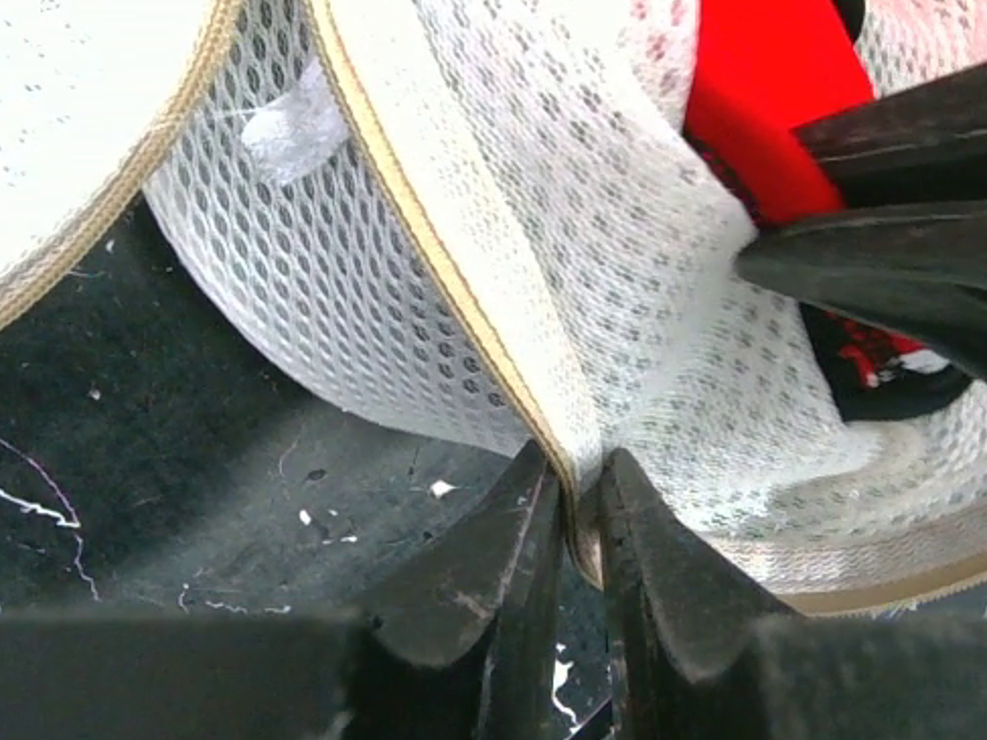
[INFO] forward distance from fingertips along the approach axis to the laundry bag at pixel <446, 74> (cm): 0.7
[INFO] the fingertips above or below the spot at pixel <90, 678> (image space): above
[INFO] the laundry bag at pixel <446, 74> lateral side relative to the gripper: left
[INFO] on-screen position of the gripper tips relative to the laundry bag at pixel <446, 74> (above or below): below
